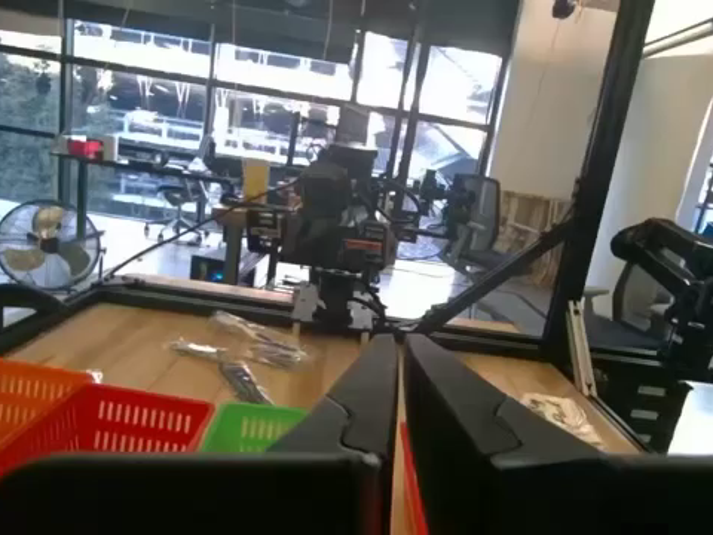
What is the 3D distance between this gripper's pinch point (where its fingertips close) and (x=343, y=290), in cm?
65.1

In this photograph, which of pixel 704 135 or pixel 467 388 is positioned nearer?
pixel 467 388

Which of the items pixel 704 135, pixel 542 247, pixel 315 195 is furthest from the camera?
pixel 704 135

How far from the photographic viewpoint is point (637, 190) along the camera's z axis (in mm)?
4415

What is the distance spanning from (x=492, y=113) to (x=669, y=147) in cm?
157.1

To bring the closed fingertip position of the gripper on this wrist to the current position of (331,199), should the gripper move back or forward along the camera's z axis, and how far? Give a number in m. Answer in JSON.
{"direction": "forward", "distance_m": 0.476}

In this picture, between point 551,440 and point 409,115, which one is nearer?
point 551,440

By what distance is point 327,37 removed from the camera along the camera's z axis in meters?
4.390

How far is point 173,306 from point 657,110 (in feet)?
15.950

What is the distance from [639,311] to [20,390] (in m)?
3.251

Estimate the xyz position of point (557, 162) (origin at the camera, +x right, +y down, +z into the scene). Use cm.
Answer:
(194.4, -101.0, 461.3)

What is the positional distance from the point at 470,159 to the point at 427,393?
4706 millimetres

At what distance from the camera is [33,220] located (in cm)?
309.7

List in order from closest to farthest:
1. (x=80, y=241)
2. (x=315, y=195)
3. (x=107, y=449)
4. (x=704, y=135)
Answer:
(x=107, y=449) → (x=315, y=195) → (x=80, y=241) → (x=704, y=135)

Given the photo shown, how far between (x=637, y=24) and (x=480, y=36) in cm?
424.8

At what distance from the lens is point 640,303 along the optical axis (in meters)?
2.923

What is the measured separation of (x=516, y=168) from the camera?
460.0cm

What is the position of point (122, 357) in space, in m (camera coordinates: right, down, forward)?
(-0.287, 0.110, 0.590)

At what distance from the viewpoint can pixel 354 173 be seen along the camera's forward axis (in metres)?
0.628

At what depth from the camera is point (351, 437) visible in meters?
0.061

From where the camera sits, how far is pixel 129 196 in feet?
14.016

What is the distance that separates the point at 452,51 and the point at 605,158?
4.137 metres

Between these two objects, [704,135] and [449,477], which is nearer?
[449,477]

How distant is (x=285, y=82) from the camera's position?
14.450 feet

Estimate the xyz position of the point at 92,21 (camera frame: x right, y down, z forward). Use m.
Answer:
(-2.294, -2.139, 4.195)

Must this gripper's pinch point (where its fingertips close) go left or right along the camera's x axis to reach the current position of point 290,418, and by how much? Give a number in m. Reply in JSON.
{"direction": "left", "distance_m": 0.068}

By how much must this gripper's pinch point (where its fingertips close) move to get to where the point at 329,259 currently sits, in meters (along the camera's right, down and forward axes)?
(-0.045, -0.030, 0.476)
